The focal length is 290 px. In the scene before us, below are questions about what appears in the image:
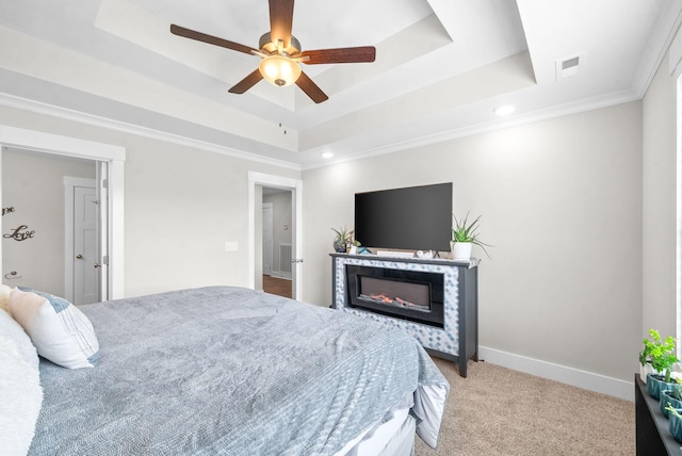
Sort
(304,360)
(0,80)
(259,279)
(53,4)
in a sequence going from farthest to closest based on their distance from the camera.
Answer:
1. (259,279)
2. (0,80)
3. (53,4)
4. (304,360)

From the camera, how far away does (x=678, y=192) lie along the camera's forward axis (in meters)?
1.49

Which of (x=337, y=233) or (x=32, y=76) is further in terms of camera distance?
(x=337, y=233)

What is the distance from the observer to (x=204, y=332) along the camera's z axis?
1477 mm

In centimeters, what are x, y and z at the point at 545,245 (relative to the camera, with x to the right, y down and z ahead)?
(179, 15, 258)

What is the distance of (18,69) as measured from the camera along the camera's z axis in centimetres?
191

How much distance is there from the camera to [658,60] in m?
1.74

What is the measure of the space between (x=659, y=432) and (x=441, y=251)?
2.14m

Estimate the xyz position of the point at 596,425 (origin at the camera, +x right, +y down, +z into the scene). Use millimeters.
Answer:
(1685, 1305, 1939)

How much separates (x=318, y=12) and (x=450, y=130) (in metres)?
1.68

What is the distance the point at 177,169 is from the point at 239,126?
0.84 m

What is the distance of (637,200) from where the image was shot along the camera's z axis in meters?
2.20

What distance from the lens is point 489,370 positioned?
107 inches

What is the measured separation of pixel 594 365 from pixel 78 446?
321 cm

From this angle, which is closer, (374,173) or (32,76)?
(32,76)

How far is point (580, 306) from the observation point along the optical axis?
95.7 inches

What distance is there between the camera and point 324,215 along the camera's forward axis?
425 cm

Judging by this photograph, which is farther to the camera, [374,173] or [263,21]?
[374,173]

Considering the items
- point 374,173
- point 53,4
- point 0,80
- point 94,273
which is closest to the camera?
point 53,4

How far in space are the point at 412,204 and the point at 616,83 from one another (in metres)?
1.81

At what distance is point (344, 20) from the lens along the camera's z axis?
7.02 ft

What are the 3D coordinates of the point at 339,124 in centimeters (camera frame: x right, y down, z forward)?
(-2, -116, 328)

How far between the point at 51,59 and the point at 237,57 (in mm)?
1243
